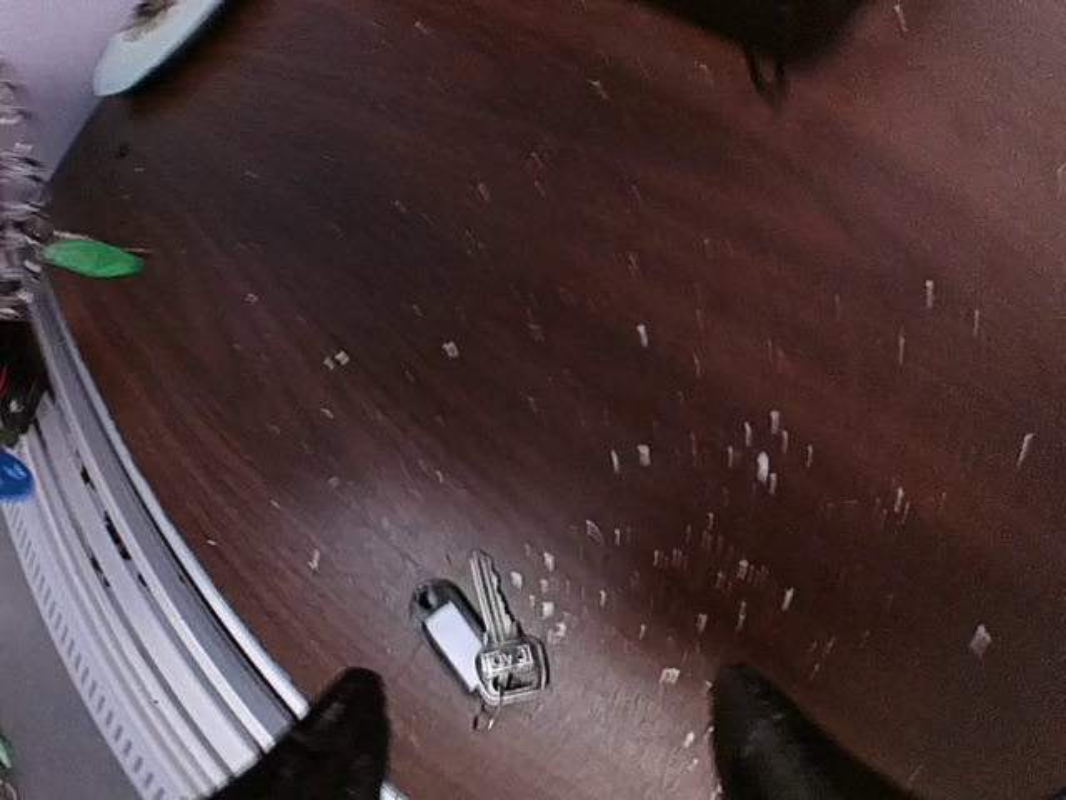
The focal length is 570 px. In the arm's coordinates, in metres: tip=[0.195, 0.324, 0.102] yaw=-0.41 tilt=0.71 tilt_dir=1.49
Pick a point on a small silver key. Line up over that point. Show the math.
Small silver key: at (512, 659)
Going straight down, the gripper lands at: (621, 625)
Offset right in the image ≈ -0.038 m
Offset up in the image ≈ -0.012 m
Image right, in the arm's axes = (cos(yaw), sin(yaw)) = (cos(-0.41), sin(-0.41)) = (0.917, -0.399)
Image up, in the arm's axes = (-sin(yaw), cos(yaw)) = (0.399, 0.917)
Move = offset right × image right + offset up × image up = -0.038 × (0.917, -0.399) + (-0.012) × (0.399, 0.917) = (-0.040, 0.004) m
Goal = tip + move = (0.195, 0.324) + (-0.040, 0.004) = (0.155, 0.328) m
Length of the move = √((-0.040)² + 0.004²) = 0.040 m
Lined up before the move (within 0.02 m)? 0.040 ≥ 0.02, so no
